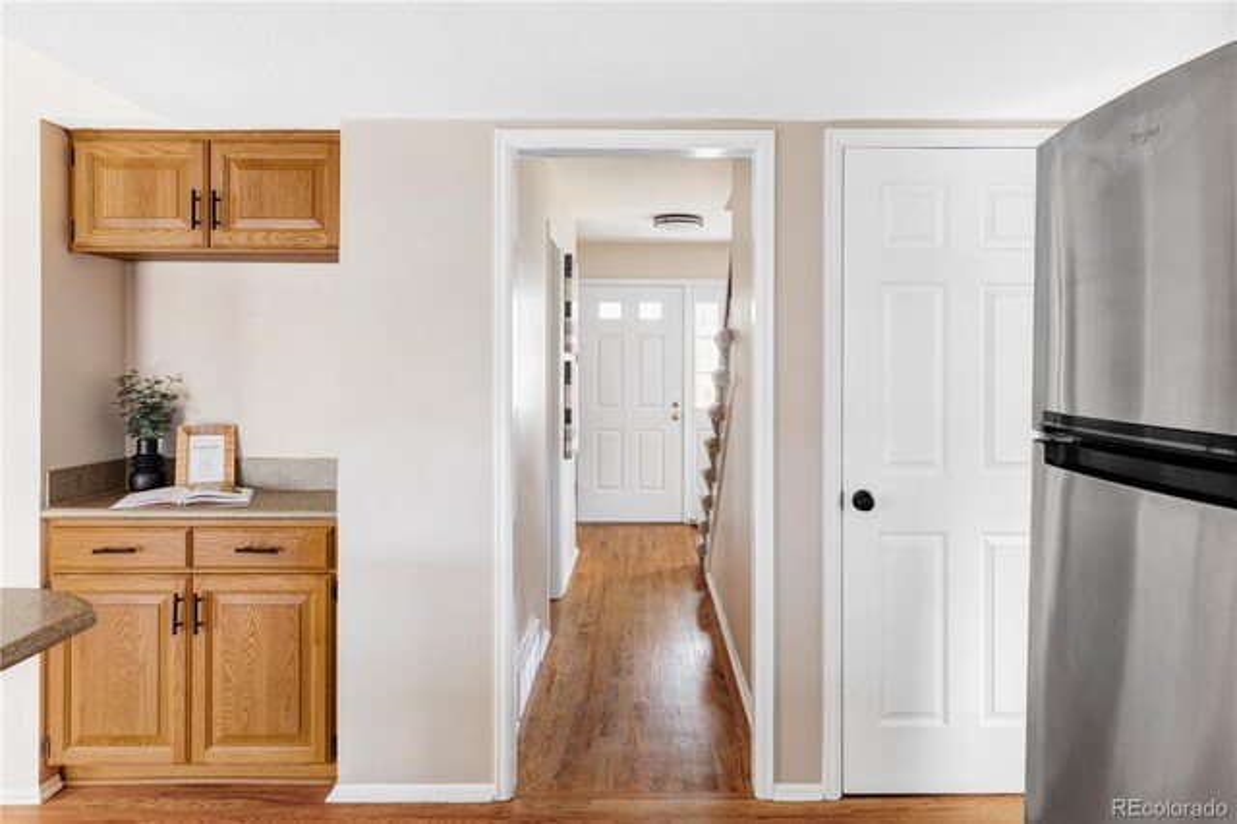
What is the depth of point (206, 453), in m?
2.789
